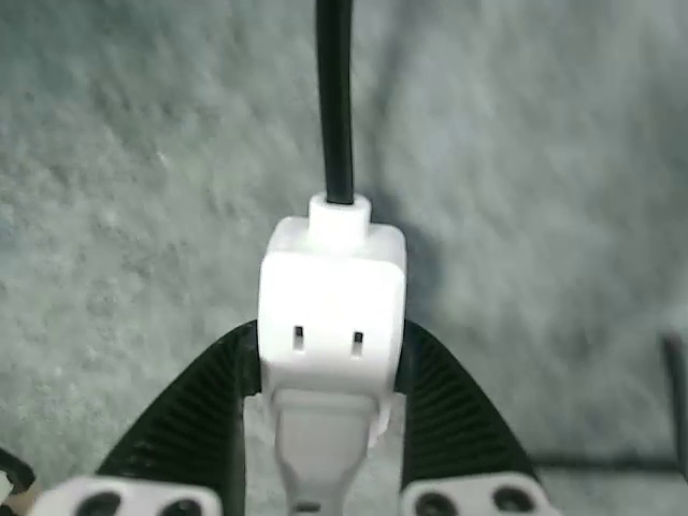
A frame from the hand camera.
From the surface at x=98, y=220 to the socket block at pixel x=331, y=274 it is 0.066 meters.
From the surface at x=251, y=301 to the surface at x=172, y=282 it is 0.021 meters.
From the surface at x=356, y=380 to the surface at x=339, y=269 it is 0.027 meters.
